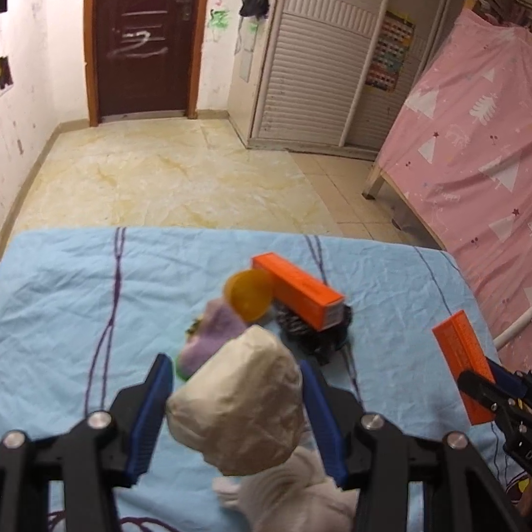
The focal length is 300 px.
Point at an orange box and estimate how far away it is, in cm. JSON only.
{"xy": [316, 303], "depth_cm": 21.0}
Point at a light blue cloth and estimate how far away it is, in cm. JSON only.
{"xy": [45, 309], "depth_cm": 23.1}
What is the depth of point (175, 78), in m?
1.944
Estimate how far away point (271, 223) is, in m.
1.519
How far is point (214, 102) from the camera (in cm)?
220.0
